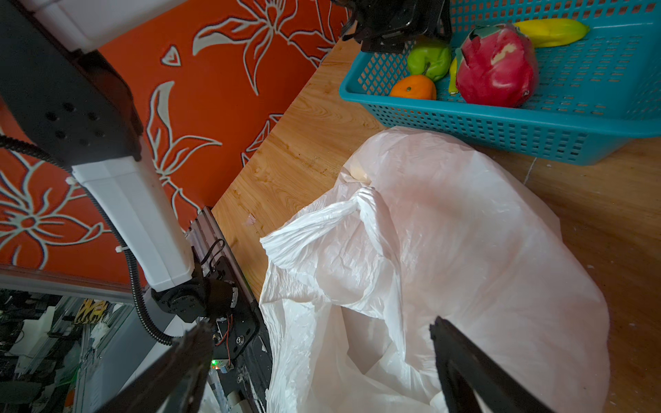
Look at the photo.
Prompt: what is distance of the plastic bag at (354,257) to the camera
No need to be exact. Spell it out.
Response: nineteen centimetres

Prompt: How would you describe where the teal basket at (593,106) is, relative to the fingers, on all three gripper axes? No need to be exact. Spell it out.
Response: right thirty-two centimetres, up six centimetres, forward twenty-two centimetres

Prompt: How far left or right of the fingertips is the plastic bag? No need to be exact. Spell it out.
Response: right three centimetres

